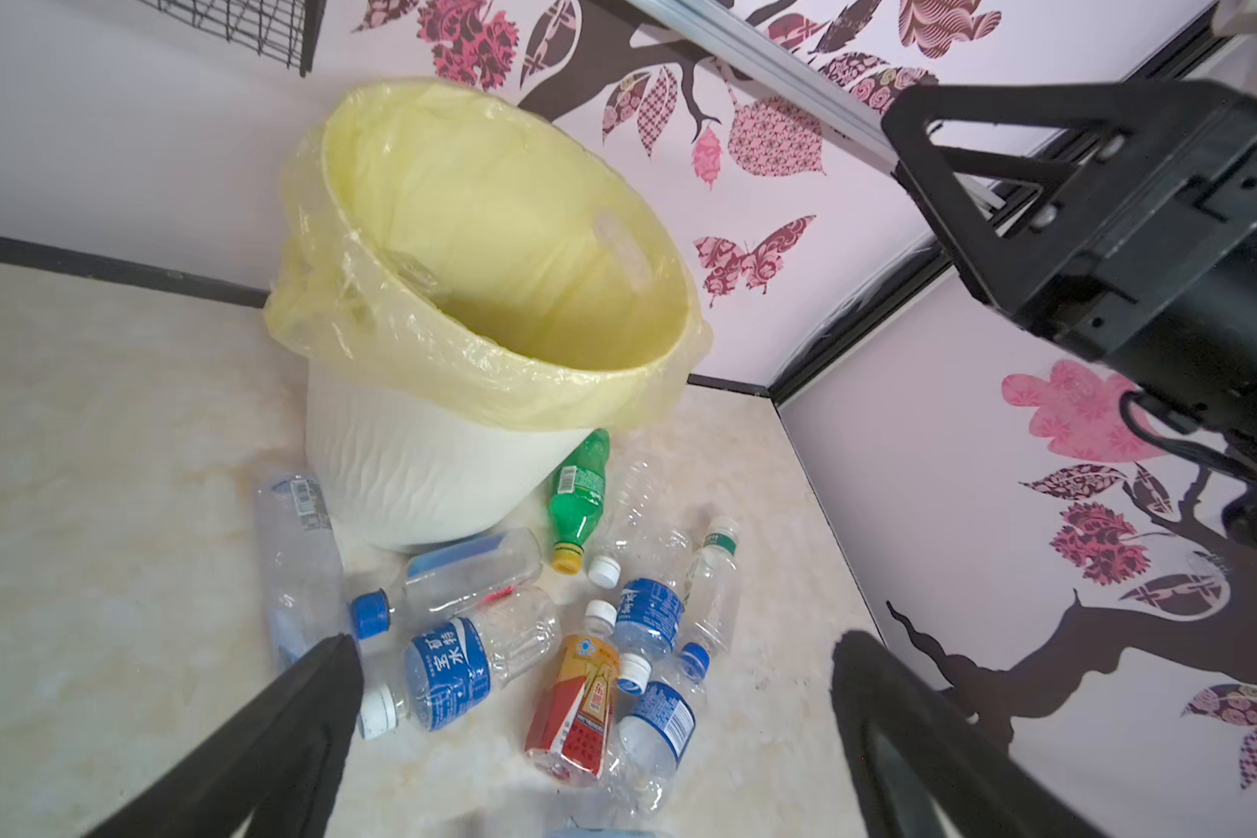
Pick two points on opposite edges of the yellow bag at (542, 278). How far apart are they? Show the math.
Physical size: about 27.2 cm
Endpoints: (283, 193), (710, 333)
Size in the image = sqrt((710 - 283)^2 + (333 - 193)^2) = 449 px
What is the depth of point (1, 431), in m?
0.38
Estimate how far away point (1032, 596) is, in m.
0.64
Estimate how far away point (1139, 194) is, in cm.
13.8
